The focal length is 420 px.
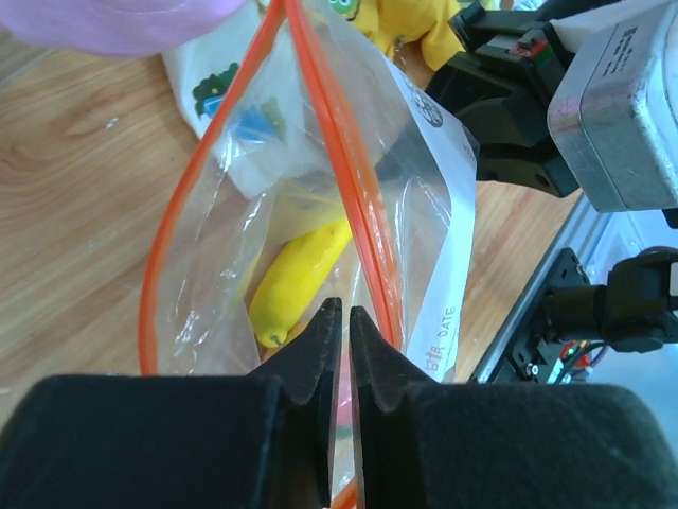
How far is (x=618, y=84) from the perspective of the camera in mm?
98

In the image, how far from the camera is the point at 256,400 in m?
0.04

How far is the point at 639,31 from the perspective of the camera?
105mm

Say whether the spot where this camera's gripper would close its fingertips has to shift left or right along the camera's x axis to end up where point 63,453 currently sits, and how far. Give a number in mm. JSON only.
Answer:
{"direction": "left", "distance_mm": 20}

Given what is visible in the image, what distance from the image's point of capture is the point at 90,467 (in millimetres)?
30

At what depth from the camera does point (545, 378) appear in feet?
1.55

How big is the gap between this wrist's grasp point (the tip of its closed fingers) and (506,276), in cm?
37.2

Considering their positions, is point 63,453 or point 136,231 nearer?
point 63,453

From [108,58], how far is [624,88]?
0.29 meters

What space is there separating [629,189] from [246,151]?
0.687 ft

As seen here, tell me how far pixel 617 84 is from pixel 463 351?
34.7 cm

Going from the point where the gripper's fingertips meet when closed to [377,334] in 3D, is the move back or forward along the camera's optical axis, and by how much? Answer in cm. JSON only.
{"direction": "back", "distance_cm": 4.0}

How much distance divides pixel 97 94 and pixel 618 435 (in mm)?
313

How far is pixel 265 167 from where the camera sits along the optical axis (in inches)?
10.49

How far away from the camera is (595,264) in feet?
1.95

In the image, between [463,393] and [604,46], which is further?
[604,46]

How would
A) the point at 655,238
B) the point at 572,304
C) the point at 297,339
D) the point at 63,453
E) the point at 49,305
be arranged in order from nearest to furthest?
the point at 63,453, the point at 297,339, the point at 49,305, the point at 572,304, the point at 655,238

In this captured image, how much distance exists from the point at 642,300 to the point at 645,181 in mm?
351

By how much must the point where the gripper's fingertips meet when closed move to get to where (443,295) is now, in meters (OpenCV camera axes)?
(0.034, -0.006, -0.010)

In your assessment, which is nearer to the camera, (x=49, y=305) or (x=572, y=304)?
(x=49, y=305)

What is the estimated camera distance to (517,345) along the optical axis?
452mm

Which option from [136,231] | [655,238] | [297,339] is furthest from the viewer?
[655,238]

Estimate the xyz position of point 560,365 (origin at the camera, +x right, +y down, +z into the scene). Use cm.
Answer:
(26.3, 13.0, 50.0)

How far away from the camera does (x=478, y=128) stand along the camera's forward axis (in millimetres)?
181

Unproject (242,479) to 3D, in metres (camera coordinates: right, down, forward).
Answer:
(-0.008, 0.017, 0.031)

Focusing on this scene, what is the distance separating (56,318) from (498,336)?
0.40 m

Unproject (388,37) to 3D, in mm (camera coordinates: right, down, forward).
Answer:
(40, -207, 386)
